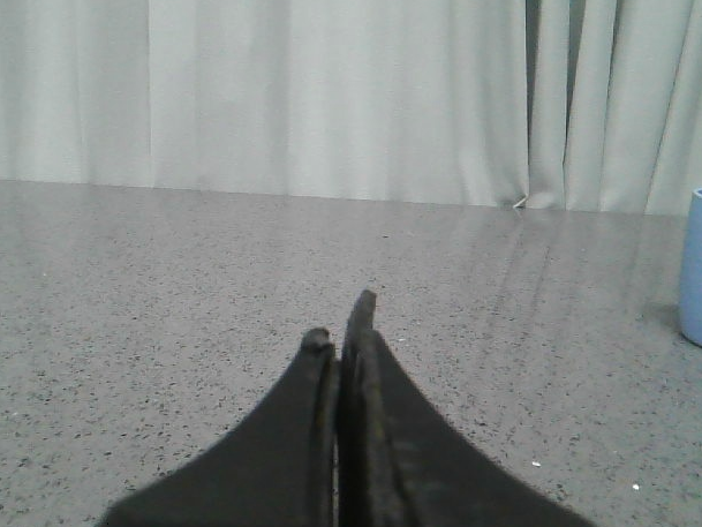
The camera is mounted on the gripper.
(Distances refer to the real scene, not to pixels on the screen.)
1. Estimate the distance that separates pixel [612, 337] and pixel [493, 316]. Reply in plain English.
As the crow flies, pixel [612, 337] to pixel [493, 316] is 0.08 m.
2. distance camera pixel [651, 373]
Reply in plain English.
Measured from the camera, pixel [651, 373] is 0.37 m away.
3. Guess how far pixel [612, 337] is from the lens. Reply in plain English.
The z-distance from the camera to pixel [612, 337] is 0.41 m.
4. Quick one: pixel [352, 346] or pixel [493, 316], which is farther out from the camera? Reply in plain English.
Between pixel [493, 316] and pixel [352, 346], the greater distance from the camera belongs to pixel [493, 316].
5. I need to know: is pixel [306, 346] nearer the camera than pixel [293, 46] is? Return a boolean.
True
